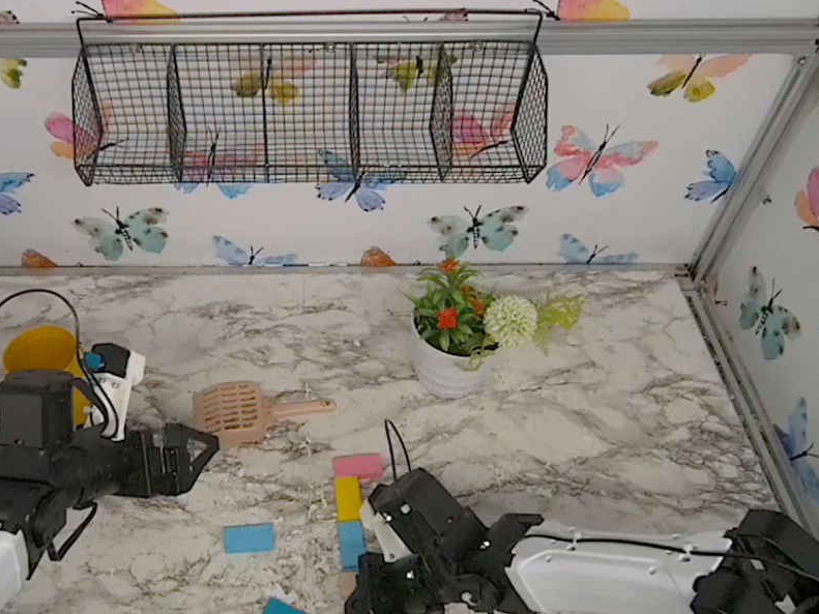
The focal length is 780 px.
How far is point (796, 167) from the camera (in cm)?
104.9
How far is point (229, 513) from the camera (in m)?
0.97
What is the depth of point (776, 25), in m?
0.95
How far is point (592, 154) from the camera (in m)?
1.12
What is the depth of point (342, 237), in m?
1.23
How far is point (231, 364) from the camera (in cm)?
112.2
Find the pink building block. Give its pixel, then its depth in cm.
(346, 467), 102.3 cm
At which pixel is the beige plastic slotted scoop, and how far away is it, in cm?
(233, 412), 104.7 cm
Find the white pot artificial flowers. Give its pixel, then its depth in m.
(459, 328), 0.970 m
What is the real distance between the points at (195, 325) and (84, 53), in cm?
40.7
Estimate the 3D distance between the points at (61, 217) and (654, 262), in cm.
94.7
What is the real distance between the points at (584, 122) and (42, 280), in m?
0.85
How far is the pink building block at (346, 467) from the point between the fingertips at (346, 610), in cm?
20.1
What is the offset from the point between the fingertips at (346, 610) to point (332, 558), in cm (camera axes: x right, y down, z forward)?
-1.2, -4.3, 5.6
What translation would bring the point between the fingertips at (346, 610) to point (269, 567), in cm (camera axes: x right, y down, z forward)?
-8.8, -3.3, 5.2
